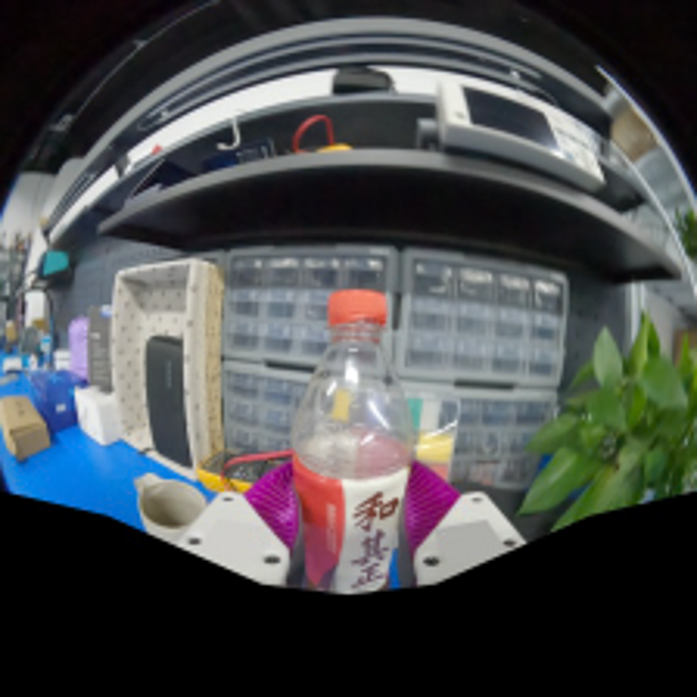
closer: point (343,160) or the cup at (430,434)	point (343,160)
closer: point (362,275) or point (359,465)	point (359,465)
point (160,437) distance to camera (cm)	36.4
